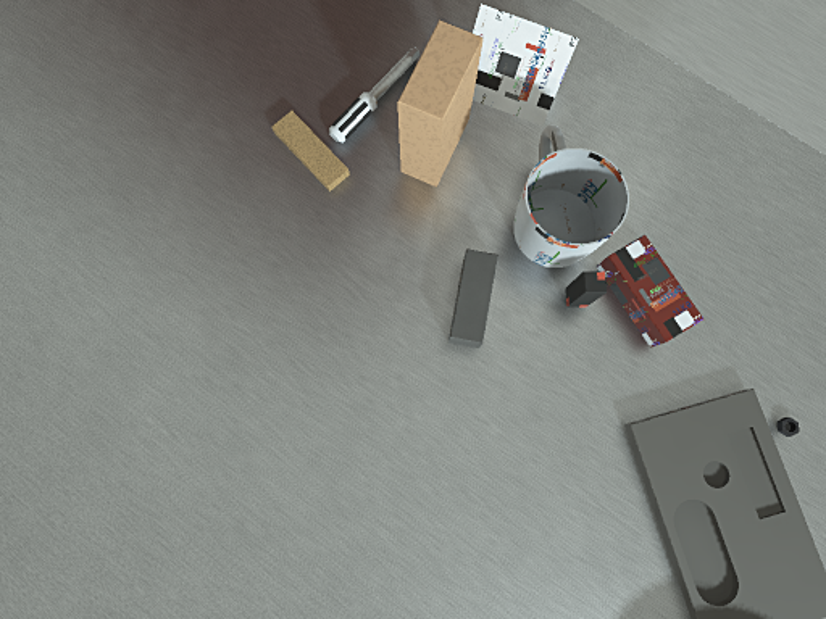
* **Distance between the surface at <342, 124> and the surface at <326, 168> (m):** 0.039
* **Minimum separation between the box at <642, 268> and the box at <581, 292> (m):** 0.018
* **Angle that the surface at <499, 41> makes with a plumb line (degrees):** 38
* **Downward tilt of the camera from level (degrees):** 79
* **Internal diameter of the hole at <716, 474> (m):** 0.020
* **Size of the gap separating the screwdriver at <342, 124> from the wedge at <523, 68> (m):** 0.041
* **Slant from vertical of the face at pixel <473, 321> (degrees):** 90
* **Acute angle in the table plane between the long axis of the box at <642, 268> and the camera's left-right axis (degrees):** 60
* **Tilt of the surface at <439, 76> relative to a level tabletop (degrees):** 0
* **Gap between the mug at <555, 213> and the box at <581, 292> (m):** 0.014
